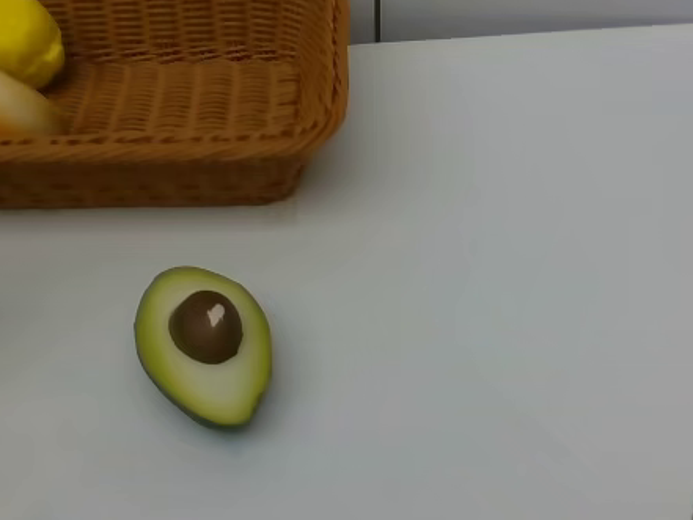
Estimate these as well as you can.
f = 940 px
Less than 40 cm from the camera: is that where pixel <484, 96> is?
no
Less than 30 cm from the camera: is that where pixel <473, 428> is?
no
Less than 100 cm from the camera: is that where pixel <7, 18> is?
yes
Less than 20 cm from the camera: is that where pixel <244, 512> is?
no
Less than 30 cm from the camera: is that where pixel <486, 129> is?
no
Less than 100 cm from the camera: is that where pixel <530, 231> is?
yes
